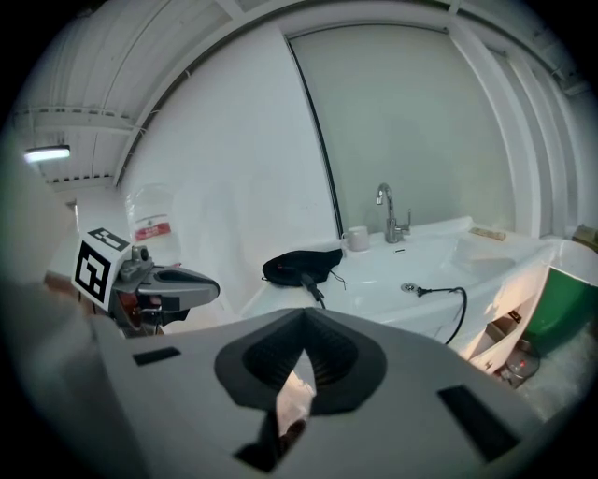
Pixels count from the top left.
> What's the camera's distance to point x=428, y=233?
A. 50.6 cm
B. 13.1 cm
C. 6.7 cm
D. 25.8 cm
A.
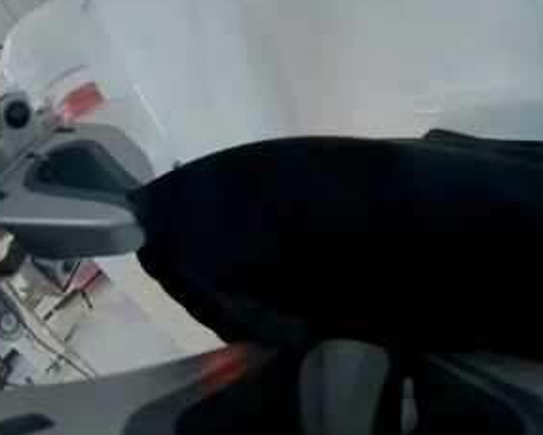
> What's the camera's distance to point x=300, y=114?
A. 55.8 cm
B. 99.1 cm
A.
